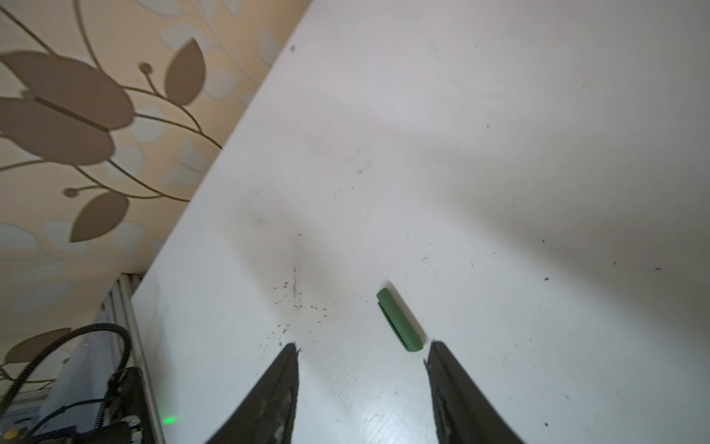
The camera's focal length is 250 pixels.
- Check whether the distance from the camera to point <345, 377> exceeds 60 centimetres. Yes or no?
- No.
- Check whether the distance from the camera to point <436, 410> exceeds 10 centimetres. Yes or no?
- No.
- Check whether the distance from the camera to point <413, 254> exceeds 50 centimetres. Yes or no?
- No.
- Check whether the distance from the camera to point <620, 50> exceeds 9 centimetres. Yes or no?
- Yes.
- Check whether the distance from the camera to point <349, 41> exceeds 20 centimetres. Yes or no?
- Yes.
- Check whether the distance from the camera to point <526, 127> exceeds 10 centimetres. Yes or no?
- Yes.
